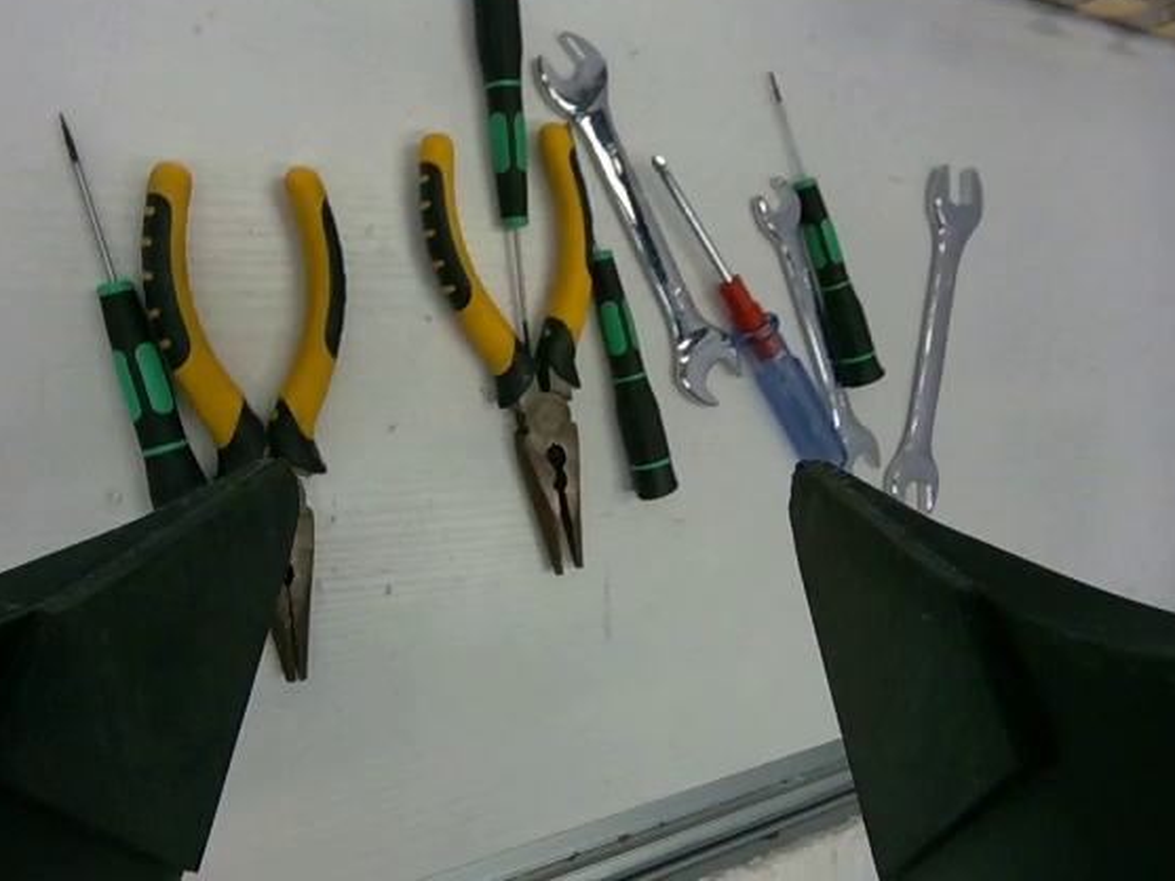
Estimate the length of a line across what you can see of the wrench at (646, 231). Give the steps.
Physical size ≈ 12.7 cm
Edges: (572, 73), (710, 369)
Size in the image = √((710 - 572)² + (369 - 73)²) = 327 px
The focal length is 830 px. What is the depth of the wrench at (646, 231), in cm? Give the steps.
Depth = focal length · physical size / size in the image = 830 · 12.7 / 327 = 32.2 cm
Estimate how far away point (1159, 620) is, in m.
0.075
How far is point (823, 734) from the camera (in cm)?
37.7
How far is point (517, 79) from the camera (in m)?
0.285
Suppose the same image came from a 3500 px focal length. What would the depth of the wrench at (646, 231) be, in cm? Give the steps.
Depth = focal length · physical size / size in the image = 3500 · 12.7 / 327 = 135.9 cm
